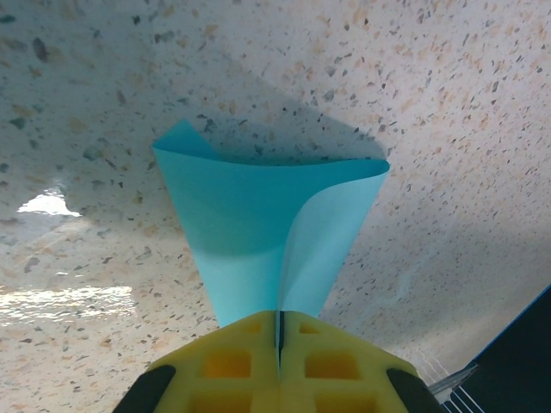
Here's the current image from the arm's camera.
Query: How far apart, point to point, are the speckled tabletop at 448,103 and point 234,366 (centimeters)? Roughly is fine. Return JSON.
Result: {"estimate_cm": 12}
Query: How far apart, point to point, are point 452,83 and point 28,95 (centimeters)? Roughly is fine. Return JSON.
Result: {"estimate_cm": 13}
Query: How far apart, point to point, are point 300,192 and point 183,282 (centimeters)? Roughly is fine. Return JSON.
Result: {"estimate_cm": 5}
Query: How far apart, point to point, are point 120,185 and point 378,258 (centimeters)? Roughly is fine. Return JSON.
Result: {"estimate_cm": 13}
